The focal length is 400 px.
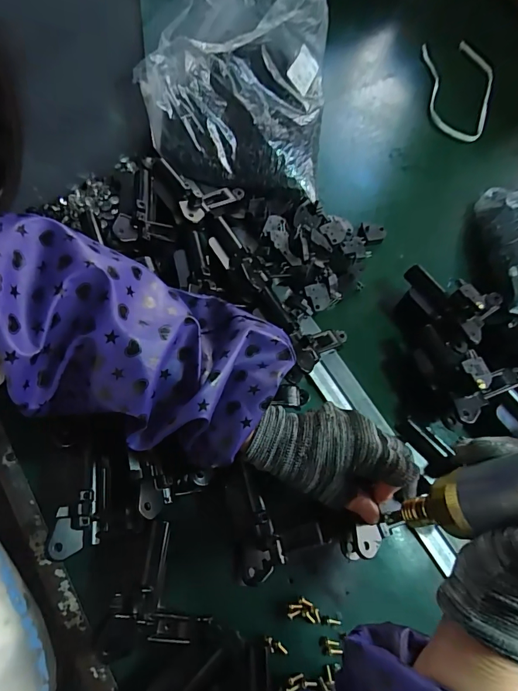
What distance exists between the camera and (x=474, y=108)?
0.607 meters

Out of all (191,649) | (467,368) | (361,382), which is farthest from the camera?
(361,382)

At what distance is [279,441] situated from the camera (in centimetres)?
27.6

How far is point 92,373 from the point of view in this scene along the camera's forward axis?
22.8 cm

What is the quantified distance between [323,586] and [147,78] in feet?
1.602

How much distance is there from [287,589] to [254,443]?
13.9 centimetres

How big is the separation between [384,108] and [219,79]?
0.260m

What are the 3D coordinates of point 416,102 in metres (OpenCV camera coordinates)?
(0.197, -0.306, 0.615)

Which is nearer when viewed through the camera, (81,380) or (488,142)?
(81,380)

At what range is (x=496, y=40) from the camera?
29.80 inches

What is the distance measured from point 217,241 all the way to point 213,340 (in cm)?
13.9

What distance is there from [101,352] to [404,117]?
54.9 centimetres

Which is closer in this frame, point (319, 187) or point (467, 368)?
point (467, 368)

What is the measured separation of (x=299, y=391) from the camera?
0.351m

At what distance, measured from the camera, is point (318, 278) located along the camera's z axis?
43.3 cm

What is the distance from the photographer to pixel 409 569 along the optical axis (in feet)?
1.108

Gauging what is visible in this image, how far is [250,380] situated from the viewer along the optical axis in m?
0.268

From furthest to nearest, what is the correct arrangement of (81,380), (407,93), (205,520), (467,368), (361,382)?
(407,93)
(361,382)
(467,368)
(205,520)
(81,380)

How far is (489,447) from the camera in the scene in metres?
0.227

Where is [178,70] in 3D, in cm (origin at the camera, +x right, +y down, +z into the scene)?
(-8.2, -25.4, 42.1)

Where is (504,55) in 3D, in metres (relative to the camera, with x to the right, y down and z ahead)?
(0.367, -0.432, 0.756)

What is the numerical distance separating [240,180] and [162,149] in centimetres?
9.5

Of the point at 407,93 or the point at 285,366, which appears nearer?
the point at 285,366
